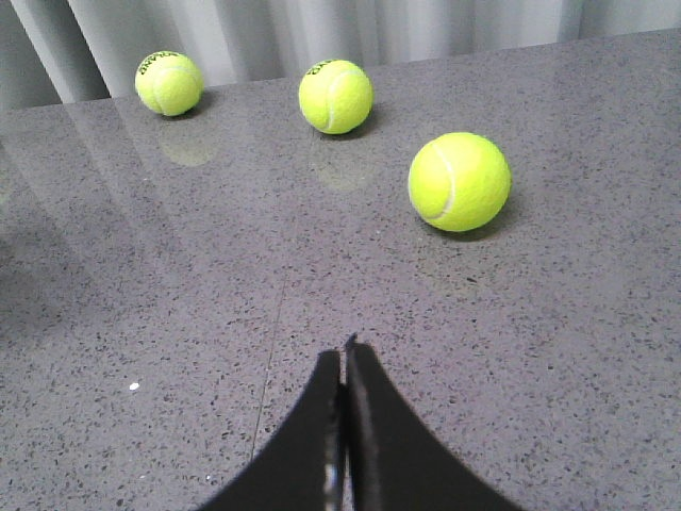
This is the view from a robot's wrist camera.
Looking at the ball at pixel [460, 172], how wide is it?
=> 6.6cm
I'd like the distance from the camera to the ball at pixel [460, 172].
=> 33.1cm
